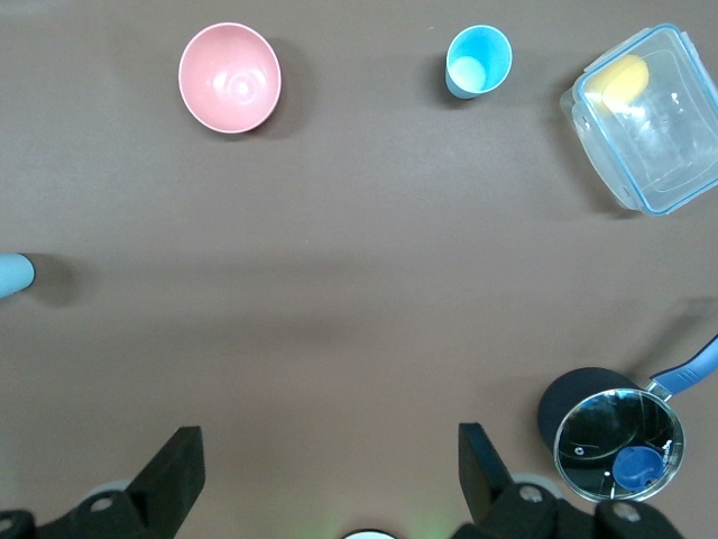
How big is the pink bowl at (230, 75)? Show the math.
Actual size ≈ 13.6 cm
Opposite edges: (193, 115), (266, 42)
Apparent size = sqrt((266 - 193)^2 + (115 - 42)^2) = 103 px
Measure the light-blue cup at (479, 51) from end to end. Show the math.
Actual size ≈ 8.8 cm
Opposite edges: (479, 25), (479, 94)
Apparent size = 94 - 25 = 69 px
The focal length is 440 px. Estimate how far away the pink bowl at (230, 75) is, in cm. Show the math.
Depth = focal length * actual size / apparent size = 440 * 13.6 / 103 = 58.1 cm
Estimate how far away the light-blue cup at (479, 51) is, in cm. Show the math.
Depth = focal length * actual size / apparent size = 440 * 8.8 / 69 = 56.1 cm
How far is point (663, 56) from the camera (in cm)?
52.4
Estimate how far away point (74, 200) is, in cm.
65.0
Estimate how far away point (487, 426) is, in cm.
67.7
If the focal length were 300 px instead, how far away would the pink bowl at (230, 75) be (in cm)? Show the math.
Depth = focal length * actual size / apparent size = 300 * 13.6 / 103 = 39.6 cm
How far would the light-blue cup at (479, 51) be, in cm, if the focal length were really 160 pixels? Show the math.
Depth = focal length * actual size / apparent size = 160 * 8.8 / 69 = 20.4 cm
